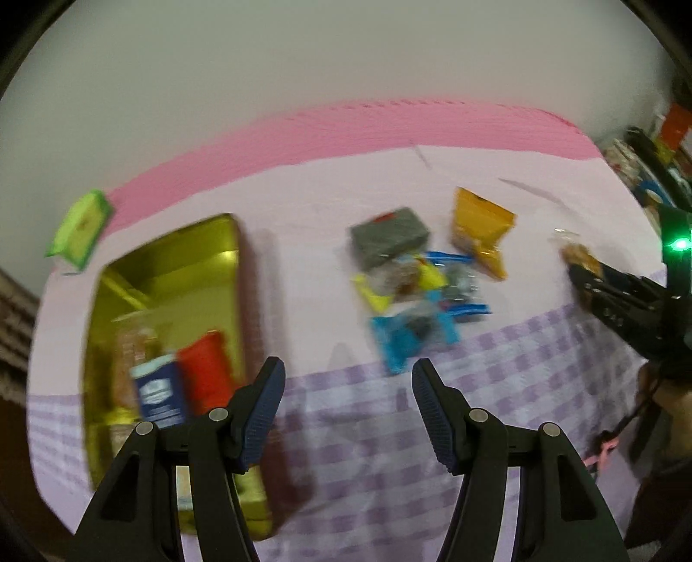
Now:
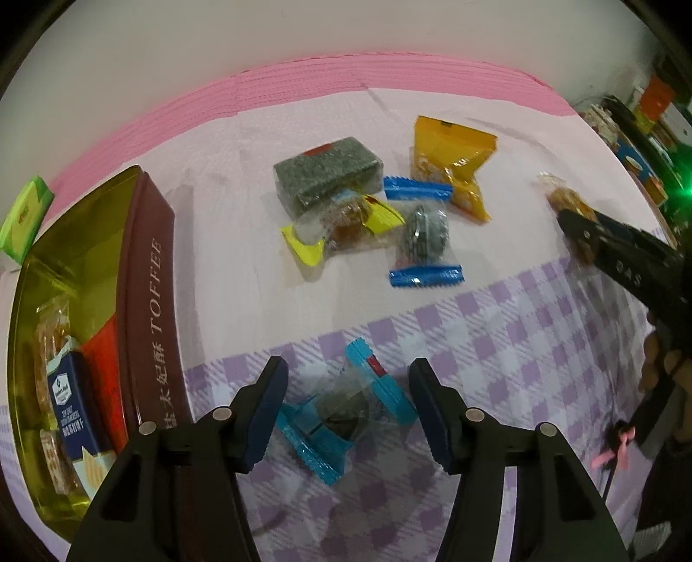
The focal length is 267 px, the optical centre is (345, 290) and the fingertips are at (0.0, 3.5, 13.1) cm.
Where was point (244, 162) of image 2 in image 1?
[315, 213]
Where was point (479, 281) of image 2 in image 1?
[496, 325]
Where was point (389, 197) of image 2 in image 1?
[435, 262]
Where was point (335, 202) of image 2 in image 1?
[396, 264]
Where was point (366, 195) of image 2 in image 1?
[418, 258]
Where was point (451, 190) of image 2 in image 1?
[479, 256]
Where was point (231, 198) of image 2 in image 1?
[307, 245]
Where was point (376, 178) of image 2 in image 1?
[425, 243]
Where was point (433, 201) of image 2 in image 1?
[466, 265]
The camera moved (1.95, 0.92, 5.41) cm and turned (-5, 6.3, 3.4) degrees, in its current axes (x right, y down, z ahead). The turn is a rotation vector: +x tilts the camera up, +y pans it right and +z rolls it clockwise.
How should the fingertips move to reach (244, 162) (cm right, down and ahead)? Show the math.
Same point in image 1: (315, 213)
Lens distortion: too large to triangulate
Depth by eye ~ 18.0 cm
Right of the camera ~ -8.0 cm
Down from the camera ~ -10.0 cm
From the fingertips = (right, down, depth) - fingertips = (-8.0, -10.0, 18.0) - (0.0, 3.5, 13.1) = (-8.0, -13.5, 4.9) cm
Would the fingertips close on that exact spot? no
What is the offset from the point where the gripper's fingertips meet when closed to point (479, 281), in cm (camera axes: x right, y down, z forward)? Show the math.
Same point in image 1: (496, 325)
Lens distortion: too large to triangulate
Depth by eye ~ 14.0 cm
Right of the camera ~ 7.7 cm
Down from the camera ~ -0.5 cm
From the fingertips = (right, down, depth) - fingertips = (7.7, -0.5, 14.0) - (0.0, 3.5, 13.1) = (7.7, -4.0, 0.9) cm
Would the fingertips close on that exact spot? no
